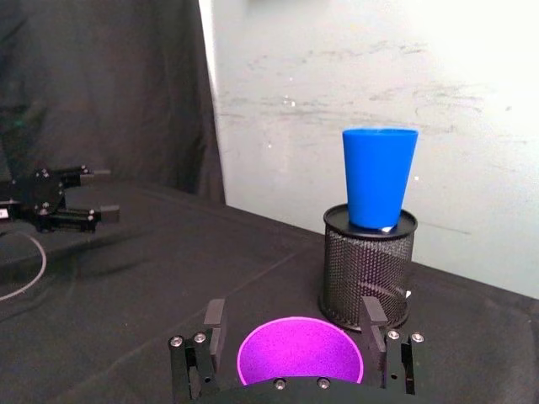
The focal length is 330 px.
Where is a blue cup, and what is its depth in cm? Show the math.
Position in the image: (379, 155)
Edge pixels: (346, 178), (407, 178)
Apparent size = 407 − 346 = 61 px
True size ≈ 4.9 cm
Distance = focal length × true size / apparent size = 330 × 4.9 / 61 = 26.5 cm
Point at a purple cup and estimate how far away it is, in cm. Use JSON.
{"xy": [290, 347], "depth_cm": 19.8}
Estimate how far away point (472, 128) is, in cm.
57.0
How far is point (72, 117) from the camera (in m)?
0.767
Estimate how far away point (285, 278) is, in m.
0.395
